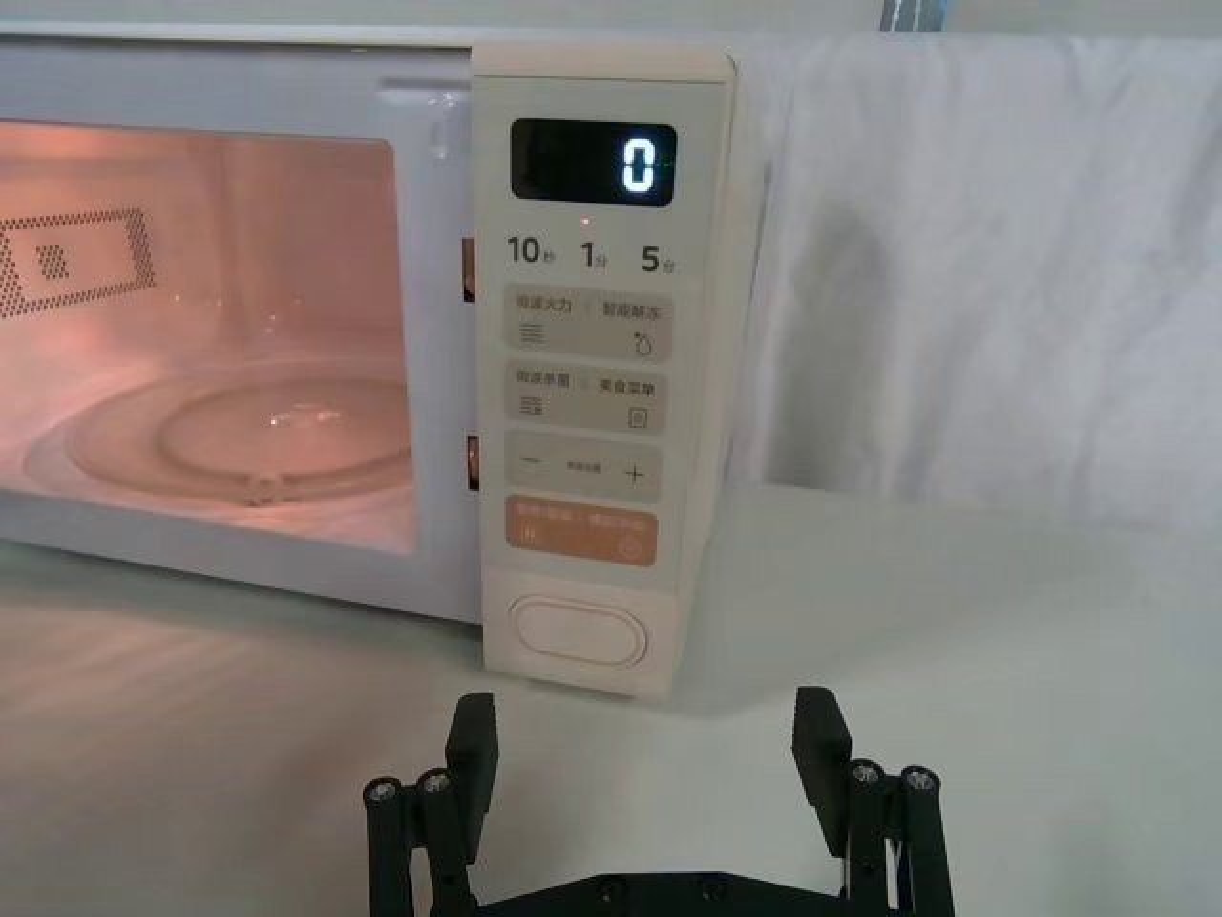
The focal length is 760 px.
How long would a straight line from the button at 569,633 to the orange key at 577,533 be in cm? ~4.6 cm.
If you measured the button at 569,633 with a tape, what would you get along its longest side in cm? ~5.6 cm.
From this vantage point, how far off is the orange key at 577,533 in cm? ~28.5 cm.
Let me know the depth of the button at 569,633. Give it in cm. ~30.5 cm.
